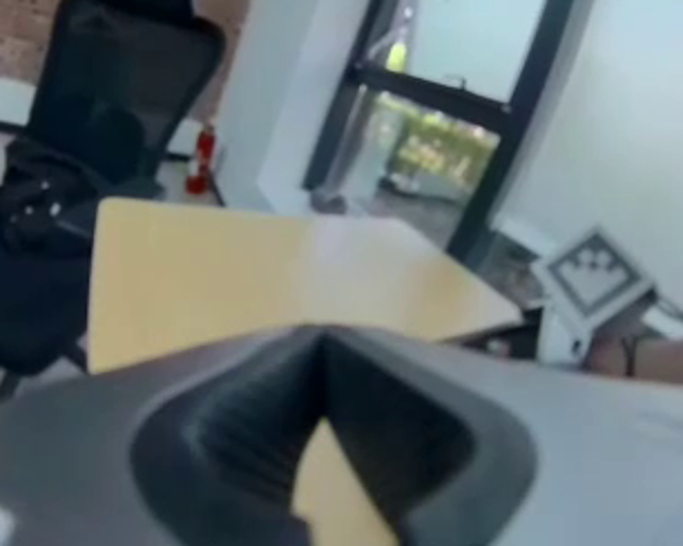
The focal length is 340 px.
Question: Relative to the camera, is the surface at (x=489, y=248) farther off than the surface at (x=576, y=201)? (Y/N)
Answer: Y

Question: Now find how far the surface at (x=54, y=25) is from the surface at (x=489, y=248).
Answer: Roughly 56.9 in

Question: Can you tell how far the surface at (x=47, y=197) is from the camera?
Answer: Roughly 24.1 in

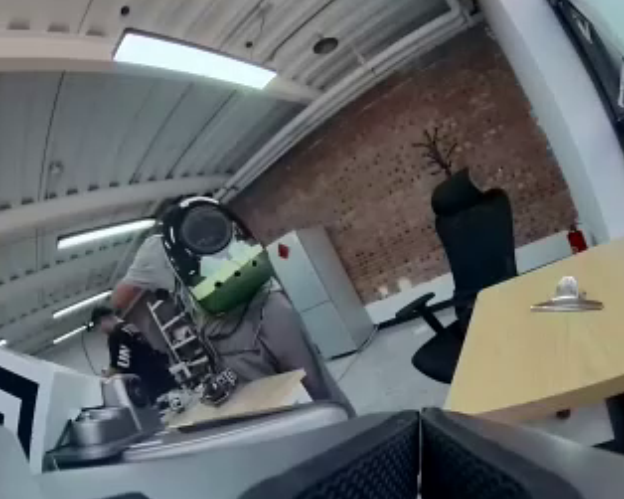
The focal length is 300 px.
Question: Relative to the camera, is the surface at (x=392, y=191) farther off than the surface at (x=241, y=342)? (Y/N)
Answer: Y

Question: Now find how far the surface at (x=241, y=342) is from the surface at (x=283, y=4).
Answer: Roughly 90.5 in

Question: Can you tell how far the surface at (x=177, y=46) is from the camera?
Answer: Roughly 64.2 in

